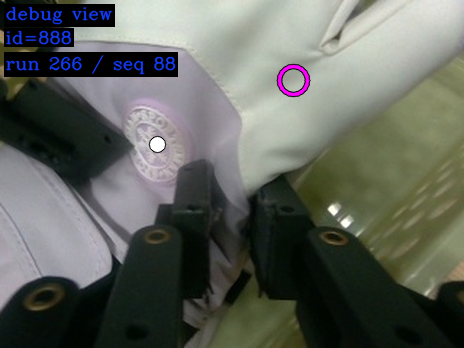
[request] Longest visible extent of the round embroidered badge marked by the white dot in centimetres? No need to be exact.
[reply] 2 cm
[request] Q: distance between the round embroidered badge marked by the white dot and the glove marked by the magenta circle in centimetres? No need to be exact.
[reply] 4 cm
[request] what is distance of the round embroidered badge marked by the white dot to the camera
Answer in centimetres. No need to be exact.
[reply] 9 cm
